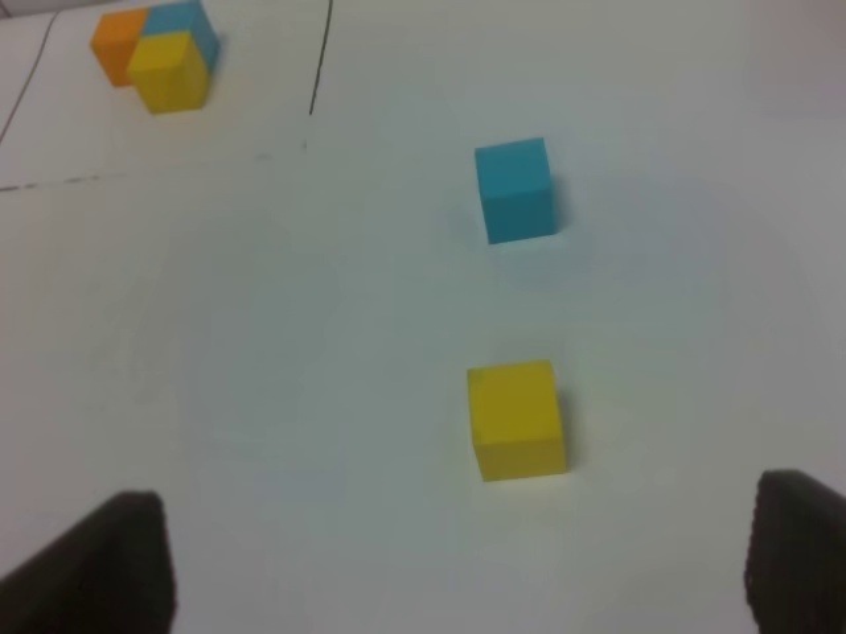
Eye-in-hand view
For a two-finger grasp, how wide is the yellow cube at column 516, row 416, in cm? 3.9 cm
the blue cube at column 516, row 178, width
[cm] 3.7 cm
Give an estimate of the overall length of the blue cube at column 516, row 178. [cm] 5.3 cm
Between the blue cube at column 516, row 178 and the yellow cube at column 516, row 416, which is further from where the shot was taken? the blue cube
